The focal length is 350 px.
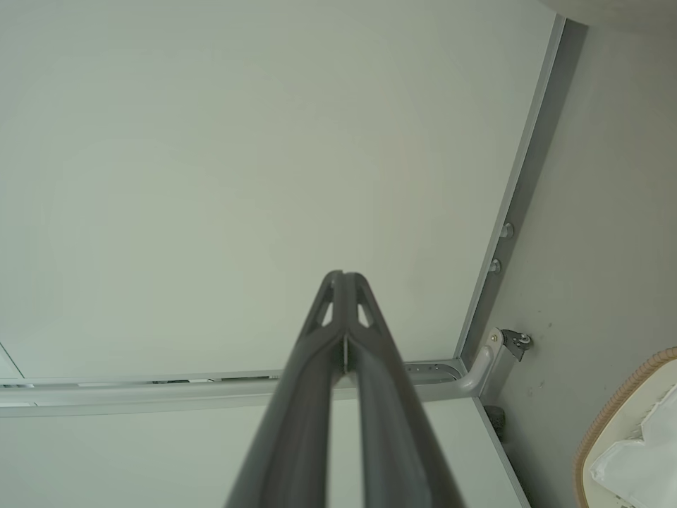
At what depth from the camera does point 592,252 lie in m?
0.587

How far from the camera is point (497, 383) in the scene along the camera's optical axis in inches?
34.61

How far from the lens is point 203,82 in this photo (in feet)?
1.818

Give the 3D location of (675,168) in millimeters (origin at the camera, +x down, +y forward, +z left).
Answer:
(-112, 441, -443)

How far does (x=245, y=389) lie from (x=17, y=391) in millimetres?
527

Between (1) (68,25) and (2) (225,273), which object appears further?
(2) (225,273)

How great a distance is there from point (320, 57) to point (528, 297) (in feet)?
2.104

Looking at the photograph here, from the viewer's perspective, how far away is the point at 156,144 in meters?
0.590

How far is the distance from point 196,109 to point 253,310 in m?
0.446

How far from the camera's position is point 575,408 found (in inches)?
24.68

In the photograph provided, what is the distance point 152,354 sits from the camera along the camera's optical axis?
2.776 feet

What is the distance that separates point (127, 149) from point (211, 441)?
60.3cm

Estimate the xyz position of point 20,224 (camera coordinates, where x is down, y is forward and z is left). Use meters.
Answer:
(-0.057, 0.623, 0.600)

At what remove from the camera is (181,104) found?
0.566m

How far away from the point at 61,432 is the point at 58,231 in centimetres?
43.5

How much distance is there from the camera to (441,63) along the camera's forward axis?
0.569 meters

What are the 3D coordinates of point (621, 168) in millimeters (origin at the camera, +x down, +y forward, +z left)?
(-131, 523, -434)

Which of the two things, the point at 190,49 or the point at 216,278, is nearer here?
the point at 190,49

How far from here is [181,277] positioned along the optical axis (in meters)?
0.734

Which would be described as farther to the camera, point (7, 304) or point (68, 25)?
point (7, 304)

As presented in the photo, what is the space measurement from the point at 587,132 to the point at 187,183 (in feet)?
2.333
